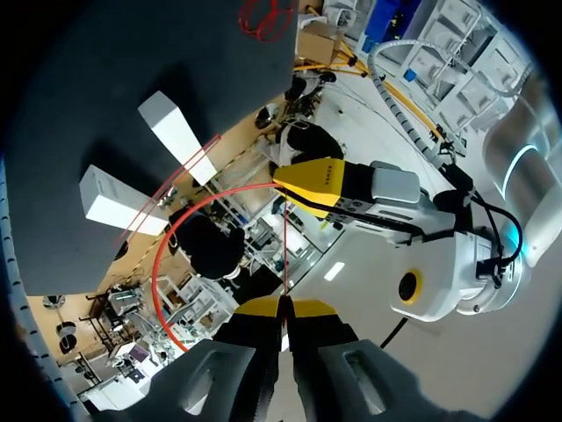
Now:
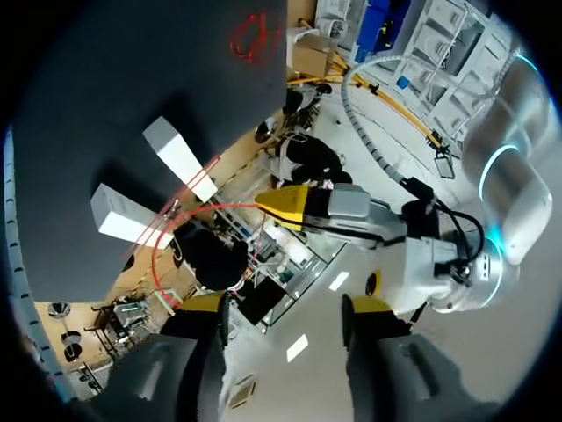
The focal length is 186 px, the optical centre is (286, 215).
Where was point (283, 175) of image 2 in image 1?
[282, 162]
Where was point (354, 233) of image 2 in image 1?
[389, 223]
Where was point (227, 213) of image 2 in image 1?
[225, 199]
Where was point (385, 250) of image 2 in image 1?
[425, 245]
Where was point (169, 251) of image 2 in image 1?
[164, 238]
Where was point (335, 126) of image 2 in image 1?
[336, 115]
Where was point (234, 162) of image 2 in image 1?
[232, 147]
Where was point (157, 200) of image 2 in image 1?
[151, 182]
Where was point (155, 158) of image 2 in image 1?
[151, 137]
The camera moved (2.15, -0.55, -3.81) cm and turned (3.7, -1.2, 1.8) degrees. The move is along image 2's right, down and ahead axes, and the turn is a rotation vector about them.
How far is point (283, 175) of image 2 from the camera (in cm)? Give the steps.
In image 1: (282, 162)
Lens distortion: small
With the camera's turn undone = (282, 162) rotated by (-3.7, 1.2, -1.8) degrees = (284, 175)
Shift in x = 284 − 283 = 1 px, too small to triangulate
Depth ≈ 205.7 cm
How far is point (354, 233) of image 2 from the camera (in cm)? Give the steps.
In image 1: (389, 223)
Lens distortion: too large to triangulate
Depth ≈ 16.9 cm
